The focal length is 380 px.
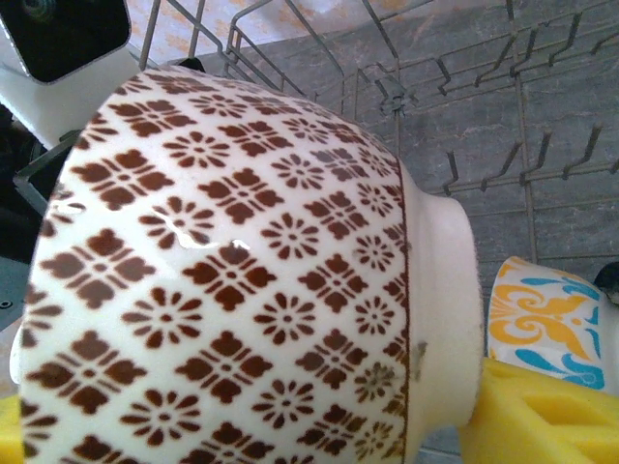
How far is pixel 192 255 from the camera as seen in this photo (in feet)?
0.167

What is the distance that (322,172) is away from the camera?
0.064 metres

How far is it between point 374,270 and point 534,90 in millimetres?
379

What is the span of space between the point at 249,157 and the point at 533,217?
325mm

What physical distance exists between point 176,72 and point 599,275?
0.270 m

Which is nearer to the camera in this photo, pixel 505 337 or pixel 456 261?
pixel 456 261

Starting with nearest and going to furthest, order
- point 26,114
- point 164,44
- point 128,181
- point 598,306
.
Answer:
point 128,181
point 26,114
point 598,306
point 164,44

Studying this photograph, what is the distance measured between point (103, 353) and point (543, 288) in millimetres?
215

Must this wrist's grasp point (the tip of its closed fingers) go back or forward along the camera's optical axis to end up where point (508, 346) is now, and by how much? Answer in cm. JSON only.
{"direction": "forward", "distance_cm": 9.8}

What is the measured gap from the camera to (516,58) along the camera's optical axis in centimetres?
37.2

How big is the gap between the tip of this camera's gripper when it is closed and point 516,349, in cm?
14.2

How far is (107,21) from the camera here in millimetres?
127

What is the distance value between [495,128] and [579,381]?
0.258 metres

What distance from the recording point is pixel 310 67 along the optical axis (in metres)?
0.530

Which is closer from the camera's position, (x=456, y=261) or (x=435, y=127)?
(x=456, y=261)

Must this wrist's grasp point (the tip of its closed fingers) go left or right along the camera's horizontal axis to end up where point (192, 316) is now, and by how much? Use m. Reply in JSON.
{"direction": "left", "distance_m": 0.016}

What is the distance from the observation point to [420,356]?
6.4 cm

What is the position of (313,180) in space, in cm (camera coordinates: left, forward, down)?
(0.0, 6.2, -0.8)

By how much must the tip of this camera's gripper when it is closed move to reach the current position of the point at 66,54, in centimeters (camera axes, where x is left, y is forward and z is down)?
(7.9, 2.6, -9.1)

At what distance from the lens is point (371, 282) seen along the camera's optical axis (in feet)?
0.198

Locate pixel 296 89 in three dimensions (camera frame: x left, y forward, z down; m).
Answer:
(0.024, 0.524, -0.194)

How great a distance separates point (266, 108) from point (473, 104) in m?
0.371

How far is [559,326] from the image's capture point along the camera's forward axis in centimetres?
18.5

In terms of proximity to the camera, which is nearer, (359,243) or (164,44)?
(359,243)

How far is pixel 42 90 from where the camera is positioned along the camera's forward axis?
130 mm

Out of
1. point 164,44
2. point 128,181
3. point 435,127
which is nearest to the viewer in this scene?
point 128,181

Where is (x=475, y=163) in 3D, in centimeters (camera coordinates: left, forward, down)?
(-15.6, 36.3, -6.3)
